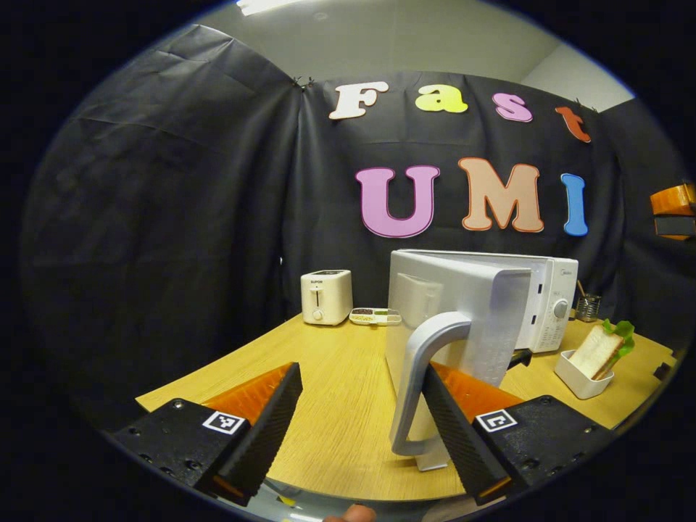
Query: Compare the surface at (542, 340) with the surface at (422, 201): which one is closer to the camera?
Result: The nearer one is the surface at (542, 340).
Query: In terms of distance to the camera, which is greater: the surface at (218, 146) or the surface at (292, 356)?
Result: The surface at (218, 146).
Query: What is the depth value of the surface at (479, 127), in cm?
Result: About 65.9 centimeters from the camera.
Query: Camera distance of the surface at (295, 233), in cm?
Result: Roughly 90.9 centimeters from the viewpoint.
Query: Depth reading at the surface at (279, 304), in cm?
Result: About 88.7 centimeters.
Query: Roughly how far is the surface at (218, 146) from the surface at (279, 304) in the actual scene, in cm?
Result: Close to 69.9 centimeters.
